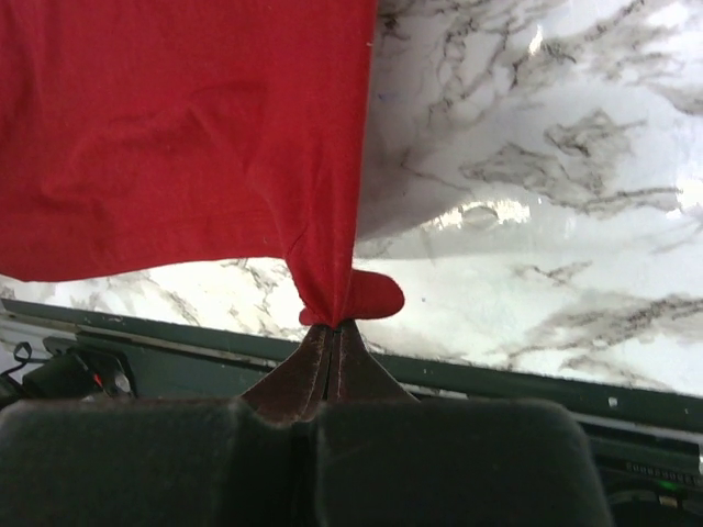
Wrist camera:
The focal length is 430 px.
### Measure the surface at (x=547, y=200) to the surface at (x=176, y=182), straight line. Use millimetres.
245 millimetres

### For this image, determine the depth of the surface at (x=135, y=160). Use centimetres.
31.8 centimetres

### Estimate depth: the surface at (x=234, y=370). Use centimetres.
38.7 centimetres

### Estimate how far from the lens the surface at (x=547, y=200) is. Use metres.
0.196 metres

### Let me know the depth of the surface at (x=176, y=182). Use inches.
12.1 inches

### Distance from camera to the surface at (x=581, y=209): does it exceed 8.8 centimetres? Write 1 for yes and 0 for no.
1

